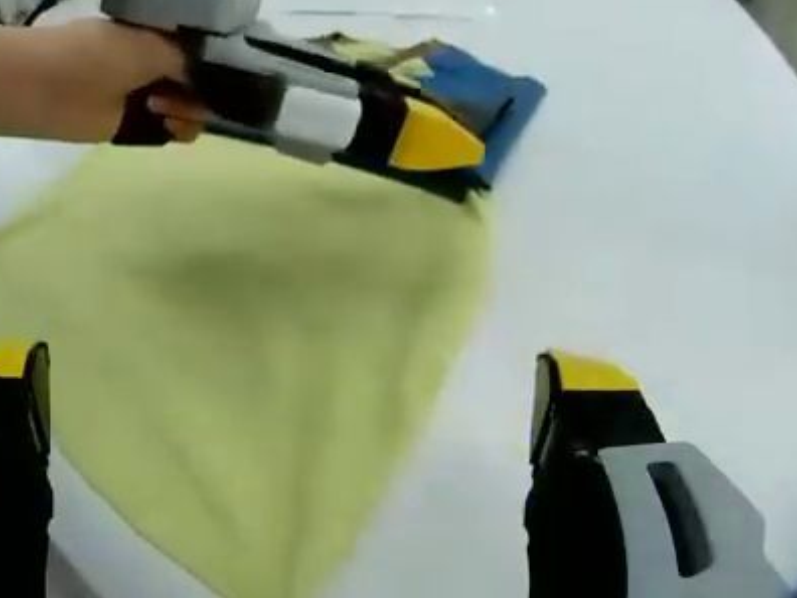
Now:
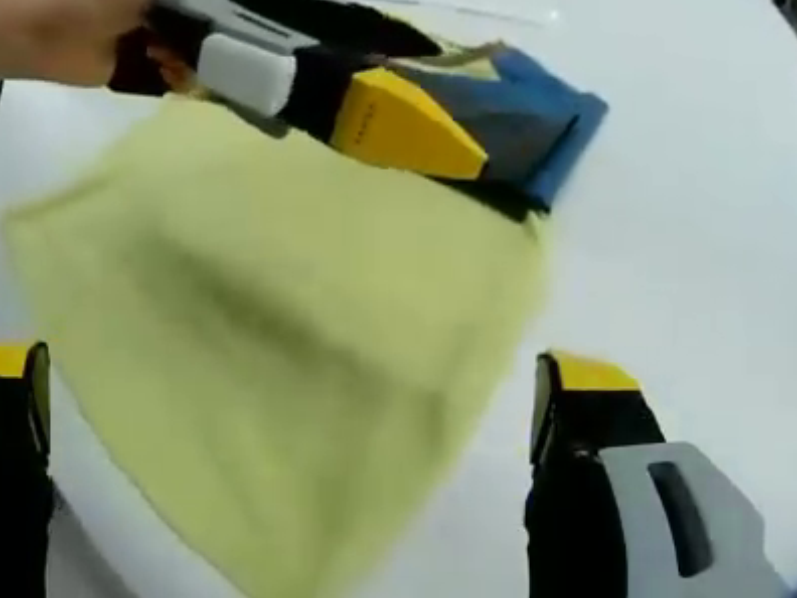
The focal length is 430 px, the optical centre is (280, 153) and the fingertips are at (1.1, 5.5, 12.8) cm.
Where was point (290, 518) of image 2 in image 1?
[256, 513]
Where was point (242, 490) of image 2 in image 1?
[206, 488]
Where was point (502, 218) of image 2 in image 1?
[440, 199]
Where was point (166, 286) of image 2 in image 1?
[124, 299]
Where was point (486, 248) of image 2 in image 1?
[427, 230]
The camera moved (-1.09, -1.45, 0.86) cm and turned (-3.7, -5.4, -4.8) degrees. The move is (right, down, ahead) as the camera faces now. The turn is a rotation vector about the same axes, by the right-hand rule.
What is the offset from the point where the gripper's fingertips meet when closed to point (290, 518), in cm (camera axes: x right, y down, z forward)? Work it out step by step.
Same point in image 1: (256, 513)
Lens distortion: too large to triangulate
Estimated depth ≈ 12.3 cm
Right of the camera ≈ 0.4 cm
Down from the camera ≈ 14.3 cm
Offset = (right, down, depth) - fingertips = (0.4, 14.3, 12.3) - (1.1, 5.5, 12.8) = (-0.7, 8.8, -0.5) cm
Between the fingers? no
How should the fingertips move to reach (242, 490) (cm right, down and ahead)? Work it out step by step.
Same point in image 1: (206, 488)
Lens distortion: too large to triangulate
Estimated depth ≈ 13.7 cm
Right of the camera ≈ -1.6 cm
Down from the camera ≈ 13.9 cm
Offset = (right, down, depth) - fingertips = (-1.6, 13.9, 13.7) - (1.1, 5.5, 12.8) = (-2.7, 8.4, 0.9) cm
Between the fingers? no
